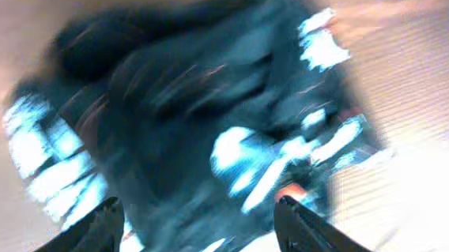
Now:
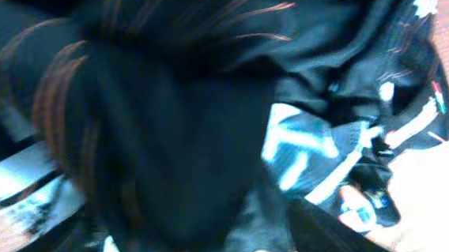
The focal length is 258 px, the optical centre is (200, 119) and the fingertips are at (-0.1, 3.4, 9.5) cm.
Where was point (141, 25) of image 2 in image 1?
[132, 90]
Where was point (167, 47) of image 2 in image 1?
[149, 102]
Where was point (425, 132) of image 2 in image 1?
[353, 146]
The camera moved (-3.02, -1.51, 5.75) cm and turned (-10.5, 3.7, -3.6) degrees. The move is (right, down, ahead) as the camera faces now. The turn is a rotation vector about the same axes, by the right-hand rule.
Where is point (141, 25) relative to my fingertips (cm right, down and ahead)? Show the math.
In image 1: (132, 90)
Lens distortion: small
Corrected for the turn = (132, 90) rotated by (10.5, -3.7, 3.6) degrees = (114, 34)
Parallax in x = 114 - 141 = -27 px
Pixels from centre = 114 - 200 = -86 px
Depth = (focal length * move right - pixels from centre * move ahead) / parallax = (258 * (-3.02) - (-86) * 5.75) / (-27) = (-779.16 - (-494.5)) / (-27) = -284.66 / (-27) = 10.5 cm
Right of the camera = (x - centre x) * depth / focal length = (141 - 200) * 10.5 / 258 = -2.4 cm
Down from the camera = (y - centre y) * depth / focal length = (25 - 119) * 10.5 / 258 = -3.8 cm
From the fingertips = (right, down, depth) - fingertips = (-2.4, -3.8, 10.5) - (-0.1, 3.4, 9.5) = (-2.3, -7.2, 1.0) cm
If I closed now, would that point be between the fingertips? no
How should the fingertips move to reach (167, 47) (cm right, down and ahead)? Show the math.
In image 1: (149, 102)
Lens distortion: small
Corrected for the turn = (149, 102) rotated by (10.5, -3.7, 3.6) degrees = (132, 49)
Parallax in x = 132 - 167 = -35 px
Pixels from centre = 132 - 200 = -68 px
Depth = (focal length * move right - pixels from centre * move ahead) / parallax = (258 * (-3.02) - (-68) * 5.75) / (-35) = (-779.16 - (-391)) / (-35) = -388.16 / (-35) = 11.1 cm
Right of the camera = (x - centre x) * depth / focal length = (167 - 200) * 11.1 / 258 = -1.4 cm
Down from the camera = (y - centre y) * depth / focal length = (47 - 119) * 11.1 / 258 = -3.1 cm
From the fingertips = (right, down, depth) - fingertips = (-1.4, -3.1, 11.1) - (-0.1, 3.4, 9.5) = (-1.3, -6.5, 1.6) cm
If I closed now, would that point be between the fingertips? no
